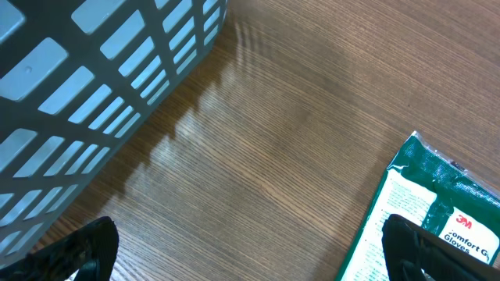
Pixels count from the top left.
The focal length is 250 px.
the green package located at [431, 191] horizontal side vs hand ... Right.
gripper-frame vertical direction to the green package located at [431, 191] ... Down.
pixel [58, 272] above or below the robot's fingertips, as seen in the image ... Below.
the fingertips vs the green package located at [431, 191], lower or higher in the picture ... Lower.
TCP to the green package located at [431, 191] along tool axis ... 5 inches.
